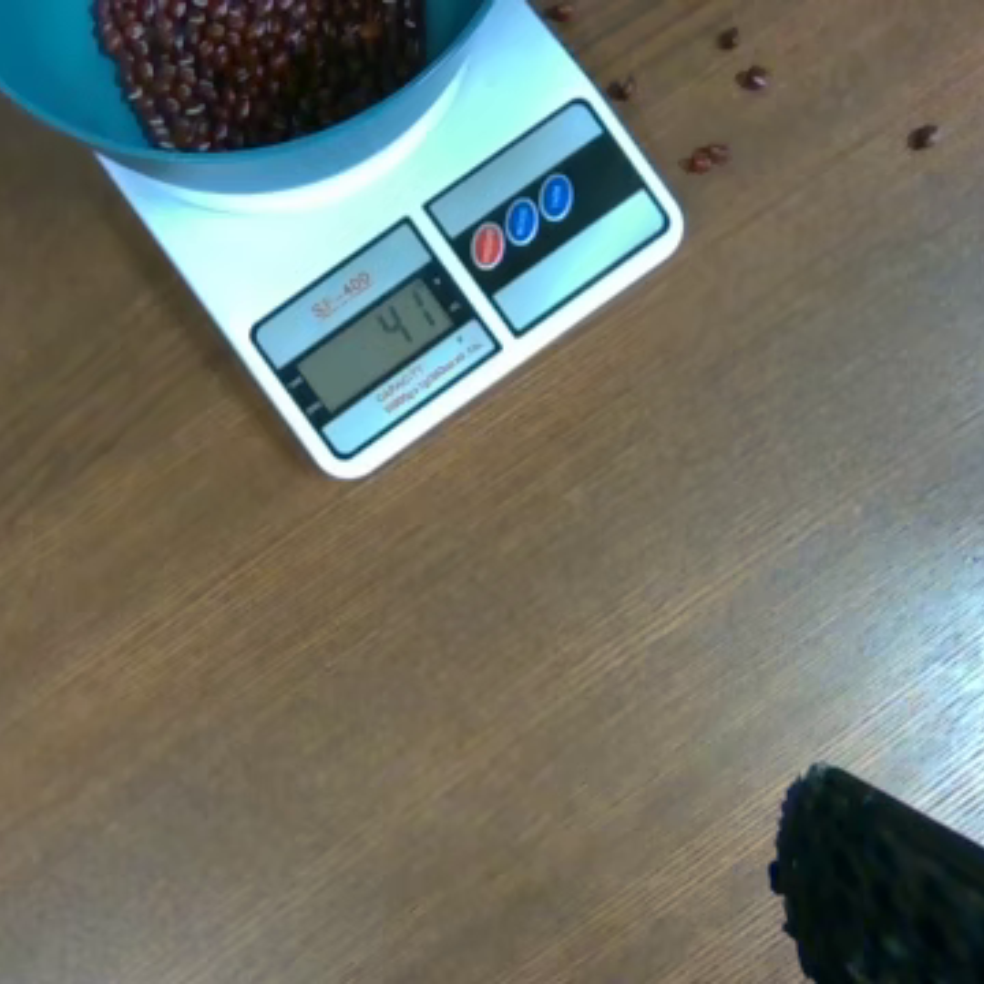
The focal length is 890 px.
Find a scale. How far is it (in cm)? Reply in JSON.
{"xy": [392, 277], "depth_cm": 30.3}
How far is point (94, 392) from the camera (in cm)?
32.4
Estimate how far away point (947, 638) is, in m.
0.305
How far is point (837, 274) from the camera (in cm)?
31.8
